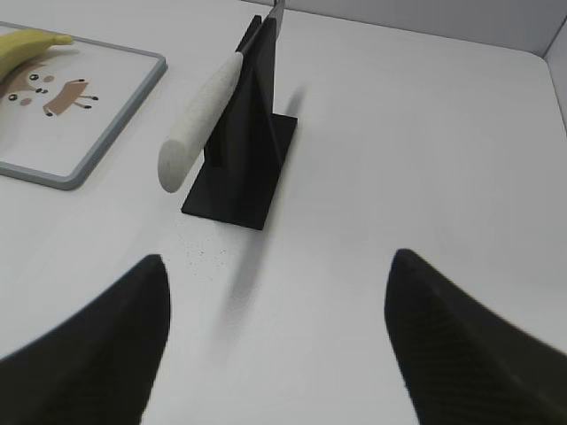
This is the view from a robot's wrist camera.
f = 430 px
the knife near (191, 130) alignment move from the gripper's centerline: 2.0 in left; 0.0 in up
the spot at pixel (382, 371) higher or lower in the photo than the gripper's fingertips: lower
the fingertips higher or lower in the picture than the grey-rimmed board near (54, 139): lower
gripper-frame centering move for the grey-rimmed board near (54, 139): 8.7 in left; 2.3 in down
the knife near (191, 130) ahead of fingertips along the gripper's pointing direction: 6.2 in
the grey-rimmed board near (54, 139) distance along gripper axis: 13.1 in
